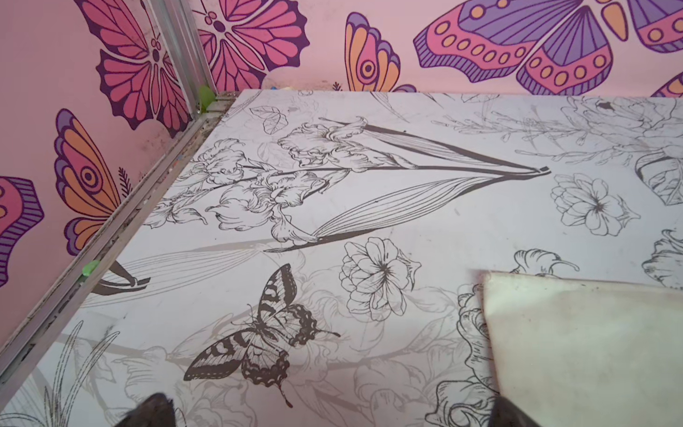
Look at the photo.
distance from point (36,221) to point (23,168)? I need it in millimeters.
42 millimeters
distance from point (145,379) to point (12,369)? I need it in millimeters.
116 millimeters
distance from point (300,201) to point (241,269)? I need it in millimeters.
75 millimeters
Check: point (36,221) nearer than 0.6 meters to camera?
yes
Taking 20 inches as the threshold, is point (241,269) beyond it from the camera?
no
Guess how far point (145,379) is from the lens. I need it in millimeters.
174 millimeters
